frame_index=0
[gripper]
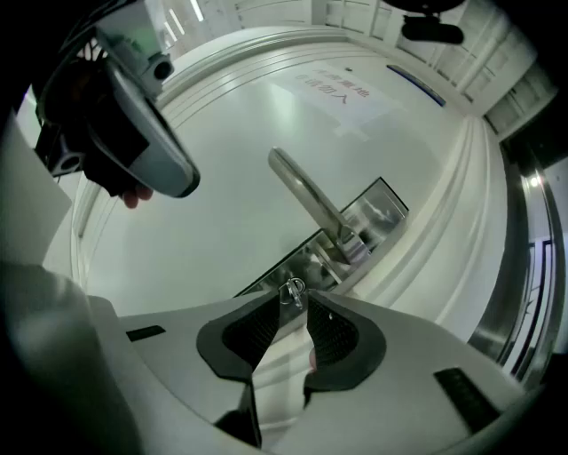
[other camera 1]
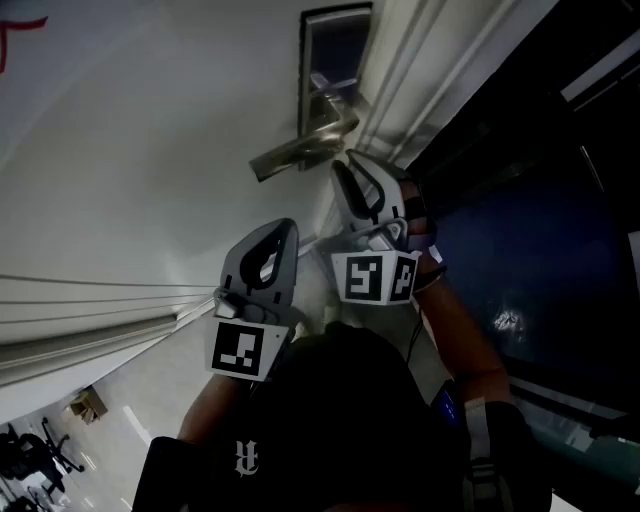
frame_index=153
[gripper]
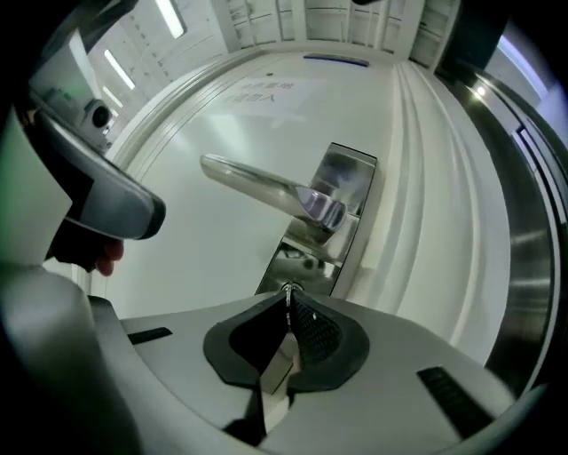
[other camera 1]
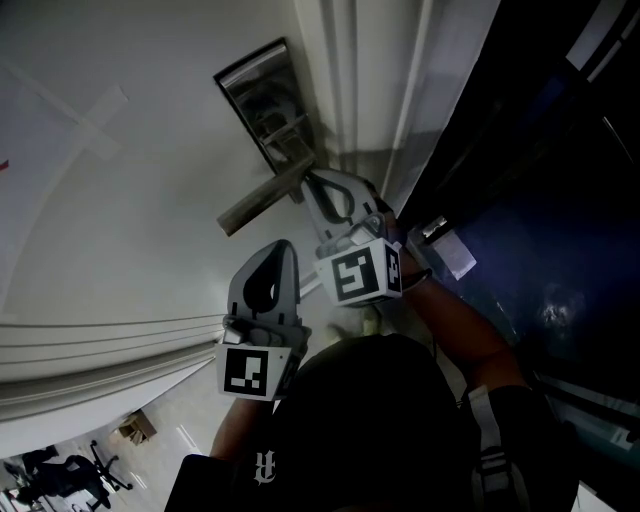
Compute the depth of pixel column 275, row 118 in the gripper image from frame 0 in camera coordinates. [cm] 22.0 cm
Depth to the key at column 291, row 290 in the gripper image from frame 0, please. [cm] 15.3 cm
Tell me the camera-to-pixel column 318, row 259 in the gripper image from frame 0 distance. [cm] 15.8 cm
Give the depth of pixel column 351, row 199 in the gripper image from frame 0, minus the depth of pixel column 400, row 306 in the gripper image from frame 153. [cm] 10.1 cm
